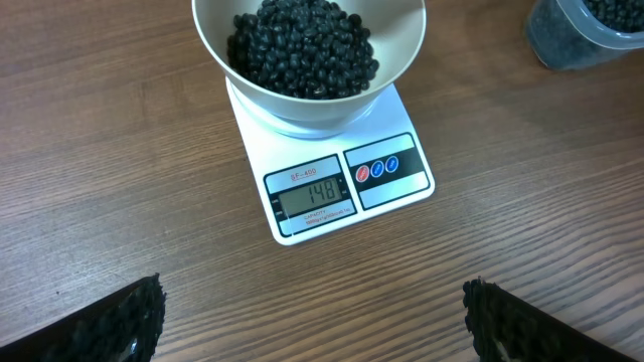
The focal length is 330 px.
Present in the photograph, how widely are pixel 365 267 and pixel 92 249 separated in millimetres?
228

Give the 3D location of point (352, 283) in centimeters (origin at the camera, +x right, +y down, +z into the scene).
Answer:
(2.6, 8.7, 28.0)

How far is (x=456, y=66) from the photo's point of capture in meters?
0.36

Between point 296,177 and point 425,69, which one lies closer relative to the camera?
point 296,177

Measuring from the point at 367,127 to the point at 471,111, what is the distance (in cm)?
12.7

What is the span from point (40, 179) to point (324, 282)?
258 mm

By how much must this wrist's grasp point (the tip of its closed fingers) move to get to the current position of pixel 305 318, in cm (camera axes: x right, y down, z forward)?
(-1.3, 7.9, 17.3)

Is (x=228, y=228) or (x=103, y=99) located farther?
(x=103, y=99)

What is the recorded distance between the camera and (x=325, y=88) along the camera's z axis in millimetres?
267

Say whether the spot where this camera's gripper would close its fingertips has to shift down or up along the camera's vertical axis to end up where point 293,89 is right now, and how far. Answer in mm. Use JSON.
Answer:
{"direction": "up", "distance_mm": 108}

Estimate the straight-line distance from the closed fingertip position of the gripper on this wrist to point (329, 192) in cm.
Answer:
18.8

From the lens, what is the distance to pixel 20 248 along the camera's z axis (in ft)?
0.85

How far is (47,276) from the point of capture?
0.26 meters

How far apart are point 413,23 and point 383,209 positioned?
0.15m

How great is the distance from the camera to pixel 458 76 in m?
0.35

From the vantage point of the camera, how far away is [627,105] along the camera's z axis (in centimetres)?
36.7

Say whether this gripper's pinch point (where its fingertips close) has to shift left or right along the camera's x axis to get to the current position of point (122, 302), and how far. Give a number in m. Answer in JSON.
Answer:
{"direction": "left", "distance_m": 0.046}

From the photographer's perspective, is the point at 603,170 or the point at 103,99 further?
the point at 603,170

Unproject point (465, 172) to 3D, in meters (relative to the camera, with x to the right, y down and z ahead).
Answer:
(0.141, -0.009, 0.321)

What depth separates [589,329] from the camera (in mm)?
290

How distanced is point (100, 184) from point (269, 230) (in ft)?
0.50

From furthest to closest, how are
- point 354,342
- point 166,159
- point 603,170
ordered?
point 603,170 > point 166,159 > point 354,342

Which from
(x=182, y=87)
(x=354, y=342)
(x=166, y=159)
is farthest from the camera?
(x=182, y=87)

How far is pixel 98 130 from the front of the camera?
294 millimetres

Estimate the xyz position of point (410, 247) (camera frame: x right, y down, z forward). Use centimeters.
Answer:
(7.9, 5.9, 29.4)

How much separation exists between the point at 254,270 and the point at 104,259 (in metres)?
0.12

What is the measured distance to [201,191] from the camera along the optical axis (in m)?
0.29
